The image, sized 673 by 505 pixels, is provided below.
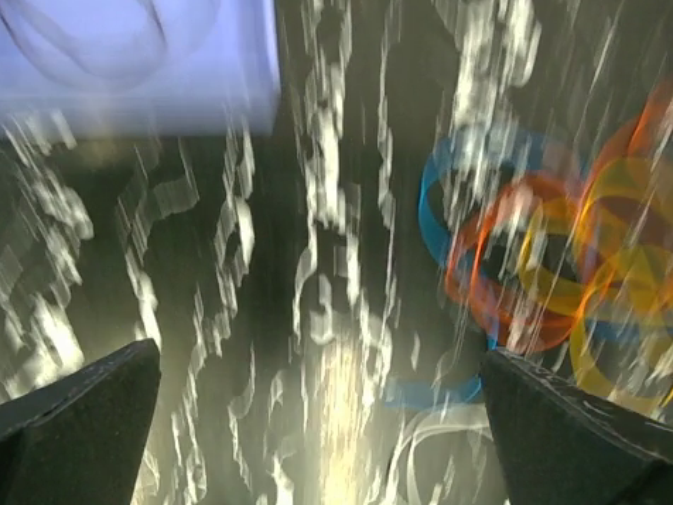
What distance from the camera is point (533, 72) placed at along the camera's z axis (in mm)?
395

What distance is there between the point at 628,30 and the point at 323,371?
0.33 m

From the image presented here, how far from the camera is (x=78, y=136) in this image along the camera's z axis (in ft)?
1.11

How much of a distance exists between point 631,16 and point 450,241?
219mm

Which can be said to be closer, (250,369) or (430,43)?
(250,369)

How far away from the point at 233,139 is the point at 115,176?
0.251 ft

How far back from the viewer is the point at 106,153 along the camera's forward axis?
13.41 inches

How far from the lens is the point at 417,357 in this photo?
360mm

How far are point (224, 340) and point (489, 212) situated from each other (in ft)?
0.64

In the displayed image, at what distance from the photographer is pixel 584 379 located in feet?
1.24

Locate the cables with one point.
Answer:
[583, 255]

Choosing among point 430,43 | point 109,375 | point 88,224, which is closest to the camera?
point 109,375

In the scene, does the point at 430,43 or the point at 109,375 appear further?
the point at 430,43

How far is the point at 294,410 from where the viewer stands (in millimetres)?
343

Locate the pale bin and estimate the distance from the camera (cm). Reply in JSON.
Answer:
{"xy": [88, 99], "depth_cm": 28.6}

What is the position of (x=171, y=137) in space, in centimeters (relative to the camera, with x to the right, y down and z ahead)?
(-10.3, -7.1, 34.8)

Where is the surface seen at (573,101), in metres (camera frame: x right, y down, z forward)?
(0.167, -0.107, 0.397)

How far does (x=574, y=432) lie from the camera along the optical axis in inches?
3.77

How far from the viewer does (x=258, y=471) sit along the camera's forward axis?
335 millimetres
